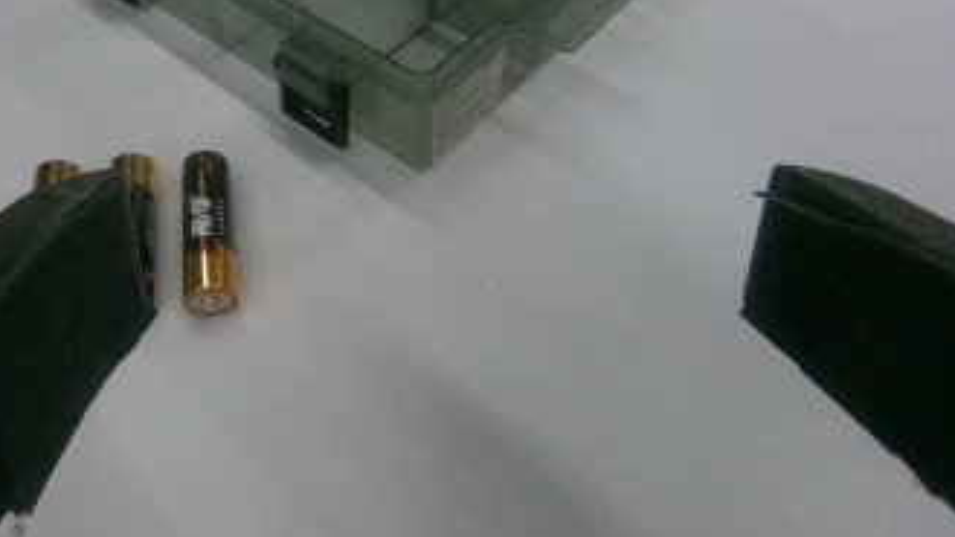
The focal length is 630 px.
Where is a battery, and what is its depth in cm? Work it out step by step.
Location: (210, 280)
Edges: (184, 233), (230, 233)
Size in pixels = 230 − 184 = 46 px
Physical size ≈ 1.2 cm
Distance = focal length × physical size / size in pixels = 630 × 1.2 / 46 = 16.4 cm
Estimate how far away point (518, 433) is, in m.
0.148
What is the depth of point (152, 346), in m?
0.163
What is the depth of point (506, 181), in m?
0.196
